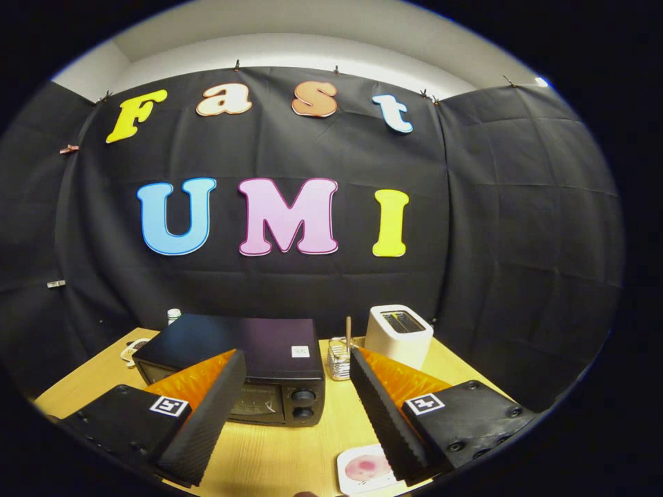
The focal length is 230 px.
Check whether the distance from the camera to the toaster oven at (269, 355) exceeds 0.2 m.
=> yep
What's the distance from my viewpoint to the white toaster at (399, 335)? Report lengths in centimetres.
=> 46 cm
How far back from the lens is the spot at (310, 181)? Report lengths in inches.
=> 33 in
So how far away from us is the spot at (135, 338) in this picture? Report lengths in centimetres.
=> 50 cm
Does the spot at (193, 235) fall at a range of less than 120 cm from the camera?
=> yep
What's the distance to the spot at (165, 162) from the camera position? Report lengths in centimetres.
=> 66 cm
